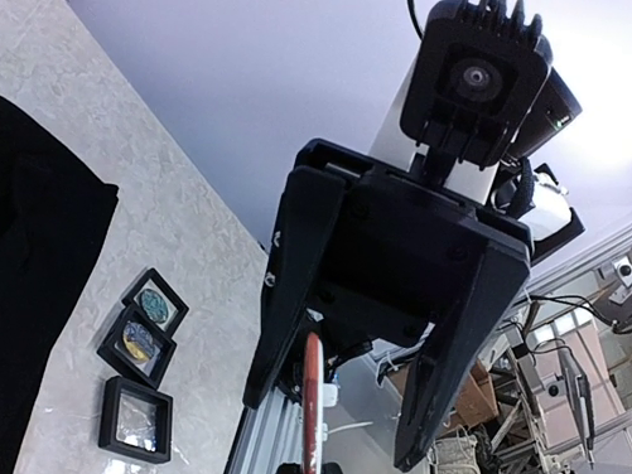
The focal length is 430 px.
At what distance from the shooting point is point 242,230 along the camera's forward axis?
0.750 meters

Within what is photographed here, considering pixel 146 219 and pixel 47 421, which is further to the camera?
pixel 146 219

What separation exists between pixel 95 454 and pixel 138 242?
26.6 cm

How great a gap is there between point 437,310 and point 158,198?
1.640 feet

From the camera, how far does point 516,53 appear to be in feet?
0.336

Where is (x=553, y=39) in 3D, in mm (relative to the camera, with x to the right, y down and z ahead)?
(393, -327, 611)

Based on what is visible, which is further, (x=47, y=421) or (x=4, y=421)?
(x=47, y=421)

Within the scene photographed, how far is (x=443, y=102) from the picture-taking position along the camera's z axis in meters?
0.127

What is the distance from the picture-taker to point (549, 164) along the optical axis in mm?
708

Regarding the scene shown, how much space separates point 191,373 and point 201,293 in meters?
0.126

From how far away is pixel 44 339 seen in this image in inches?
12.78

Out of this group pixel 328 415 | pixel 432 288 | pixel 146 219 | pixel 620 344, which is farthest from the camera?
pixel 620 344

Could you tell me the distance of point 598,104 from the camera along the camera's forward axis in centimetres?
64.5

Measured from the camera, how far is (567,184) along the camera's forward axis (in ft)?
2.359

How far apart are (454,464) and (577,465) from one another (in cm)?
278.3

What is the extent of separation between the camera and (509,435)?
3462 mm

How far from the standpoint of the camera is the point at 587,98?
2.117 ft

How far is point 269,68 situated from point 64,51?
0.329 metres

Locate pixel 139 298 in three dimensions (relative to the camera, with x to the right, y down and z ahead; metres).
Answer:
(-0.196, 0.067, 0.461)

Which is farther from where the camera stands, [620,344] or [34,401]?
[620,344]

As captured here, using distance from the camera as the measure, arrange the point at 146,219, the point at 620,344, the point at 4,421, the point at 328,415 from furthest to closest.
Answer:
the point at 620,344, the point at 328,415, the point at 146,219, the point at 4,421

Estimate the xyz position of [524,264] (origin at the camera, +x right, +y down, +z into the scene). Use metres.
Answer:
(0.072, 0.009, 0.142)

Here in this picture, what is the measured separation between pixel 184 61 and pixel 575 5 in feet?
2.207
